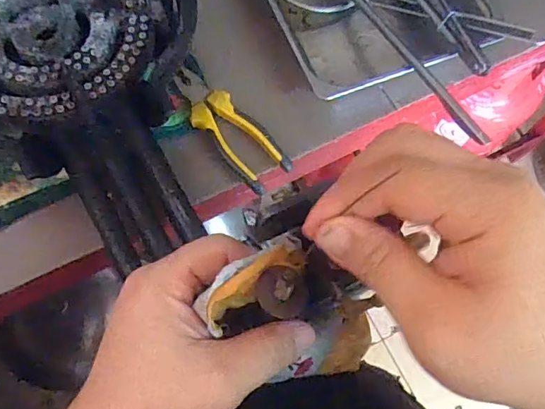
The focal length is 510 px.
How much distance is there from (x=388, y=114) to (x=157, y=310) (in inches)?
18.46

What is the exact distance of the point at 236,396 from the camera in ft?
0.780

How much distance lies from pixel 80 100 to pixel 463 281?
464mm

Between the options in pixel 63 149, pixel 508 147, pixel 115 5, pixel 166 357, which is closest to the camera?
pixel 166 357

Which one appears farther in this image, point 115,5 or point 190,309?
point 115,5

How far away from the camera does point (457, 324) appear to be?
19.3cm

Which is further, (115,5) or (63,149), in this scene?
(115,5)

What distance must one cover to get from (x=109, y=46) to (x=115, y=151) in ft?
0.406

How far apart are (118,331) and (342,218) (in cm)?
12.3

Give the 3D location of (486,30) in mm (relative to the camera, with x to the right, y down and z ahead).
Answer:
(260, -212, 614)

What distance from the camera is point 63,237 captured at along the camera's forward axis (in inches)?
22.68

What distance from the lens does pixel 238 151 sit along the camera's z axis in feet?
1.903

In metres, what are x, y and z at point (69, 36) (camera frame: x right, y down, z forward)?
(-0.230, -0.191, 0.574)

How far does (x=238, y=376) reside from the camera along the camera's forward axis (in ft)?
0.787

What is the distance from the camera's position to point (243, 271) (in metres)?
0.257

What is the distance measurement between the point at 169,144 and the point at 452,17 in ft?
1.210

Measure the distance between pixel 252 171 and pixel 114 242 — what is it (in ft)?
0.547

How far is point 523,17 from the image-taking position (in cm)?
78.0

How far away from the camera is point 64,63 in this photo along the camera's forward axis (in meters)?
0.556

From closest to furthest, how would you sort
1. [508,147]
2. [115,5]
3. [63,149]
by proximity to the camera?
[63,149] → [115,5] → [508,147]

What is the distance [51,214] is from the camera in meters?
0.573

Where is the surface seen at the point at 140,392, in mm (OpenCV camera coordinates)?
(-60, 85, 231)
